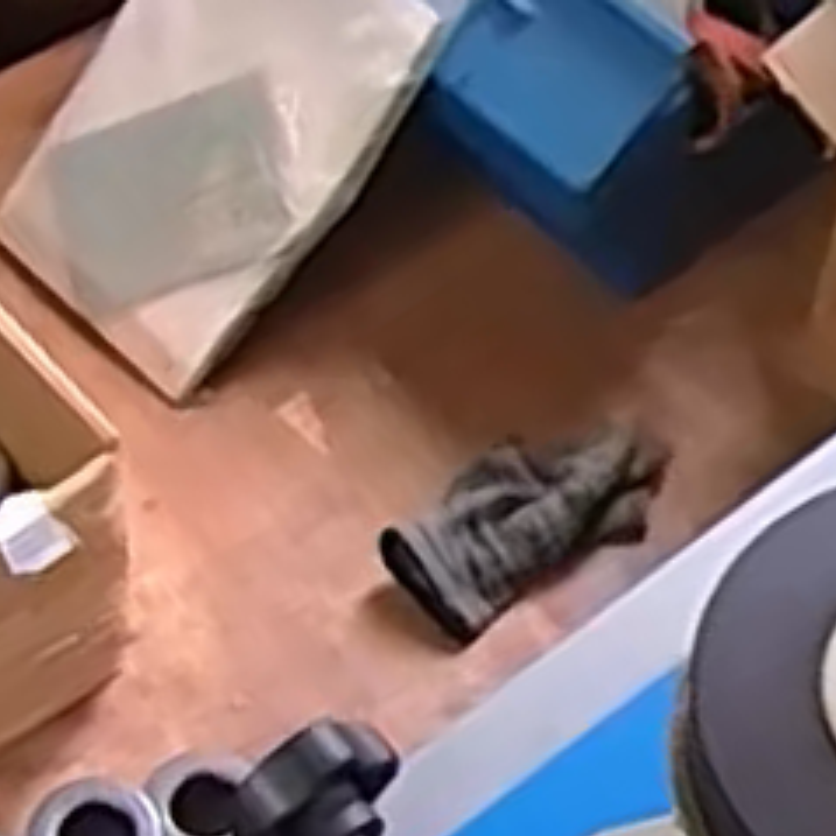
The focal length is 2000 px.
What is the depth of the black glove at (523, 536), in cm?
104.3
